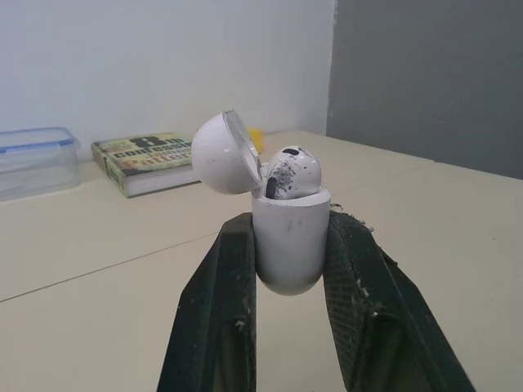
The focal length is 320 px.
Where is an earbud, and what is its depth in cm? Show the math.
Location: (295, 171)
Endpoints: (268, 173), (321, 173)
Size in the image = 321 - 268 = 53 px
True size ≈ 1.3 cm
Depth = focal length × true size / size in the image = 320 × 1.3 / 53 = 7.8 cm
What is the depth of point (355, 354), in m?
0.07
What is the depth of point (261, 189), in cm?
7.8
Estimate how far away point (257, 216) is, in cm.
7.9
